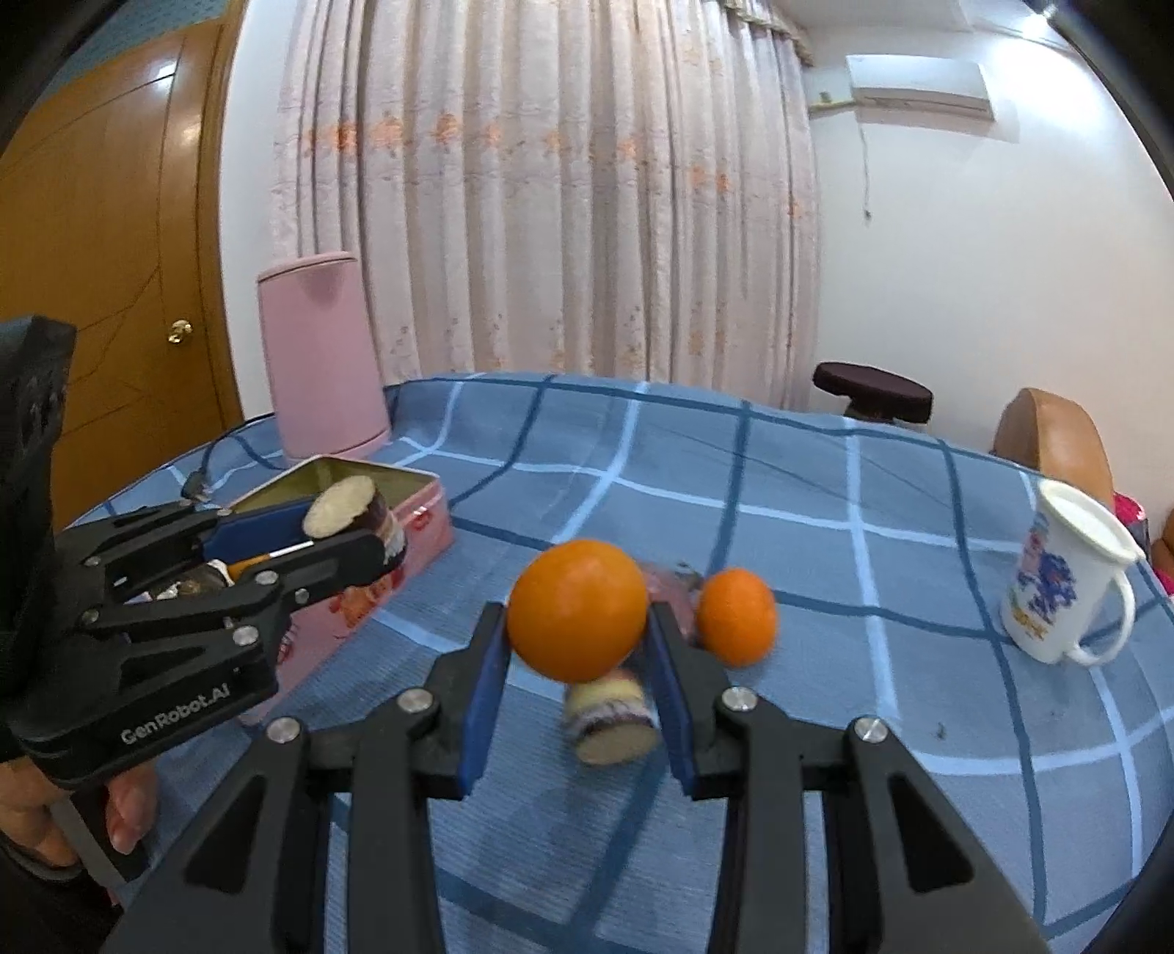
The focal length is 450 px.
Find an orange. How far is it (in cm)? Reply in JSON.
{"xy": [577, 610], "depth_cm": 10.3}
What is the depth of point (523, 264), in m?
1.171
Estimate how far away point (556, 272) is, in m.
1.197
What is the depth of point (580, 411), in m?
0.436
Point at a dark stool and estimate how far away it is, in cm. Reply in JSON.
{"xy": [878, 395], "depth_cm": 155.8}
